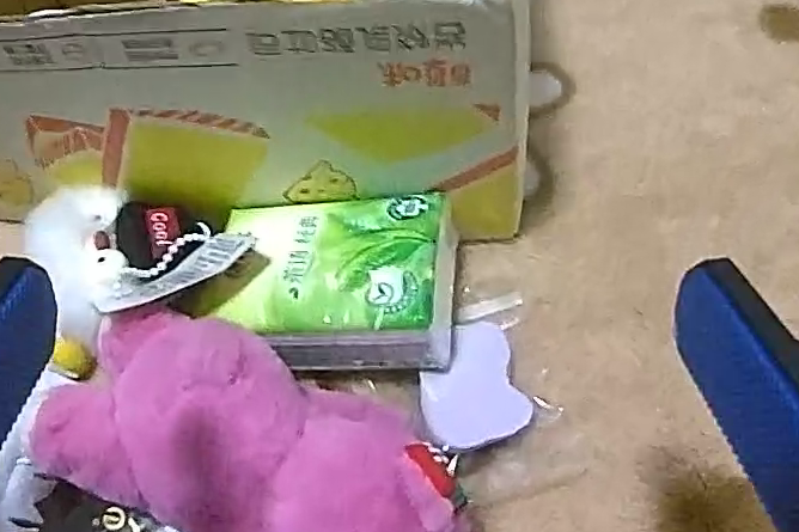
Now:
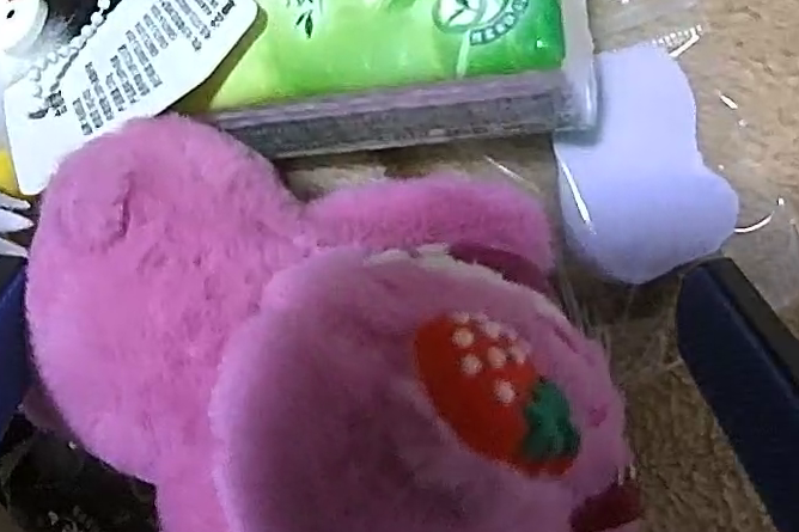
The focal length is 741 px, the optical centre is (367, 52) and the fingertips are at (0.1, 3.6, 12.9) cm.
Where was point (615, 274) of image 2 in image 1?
[452, 443]
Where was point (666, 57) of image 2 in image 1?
[496, 330]
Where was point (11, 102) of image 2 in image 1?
[93, 311]
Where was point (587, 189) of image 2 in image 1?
[439, 397]
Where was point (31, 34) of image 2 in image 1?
[117, 275]
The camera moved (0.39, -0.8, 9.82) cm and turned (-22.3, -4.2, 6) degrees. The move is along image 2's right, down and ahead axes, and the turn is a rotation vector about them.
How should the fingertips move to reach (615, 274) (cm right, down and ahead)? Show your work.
Match in image 1: (452, 443)
Lens distortion: too large to triangulate
Depth by eye ≈ 11.0 cm
Right of the camera ≈ 4.0 cm
Down from the camera ≈ 3.6 cm
Offset = (right, down, depth) - fingertips = (4.0, 3.6, 11.0) - (0.1, 3.6, 12.9) = (3.9, 0.0, -1.9) cm
Would closing now pinch that exact spot? maybe
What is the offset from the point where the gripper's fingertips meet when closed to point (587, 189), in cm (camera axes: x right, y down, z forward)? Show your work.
Match in image 1: (439, 397)
Lens distortion: too large to triangulate
Depth by eye ≈ 11.6 cm
Right of the camera ≈ 3.6 cm
Down from the camera ≈ 2.2 cm
Offset = (right, down, depth) - fingertips = (3.6, 2.2, 11.6) - (0.1, 3.6, 12.9) = (3.5, -1.4, -1.3) cm
Would closing now pinch that exact spot? maybe
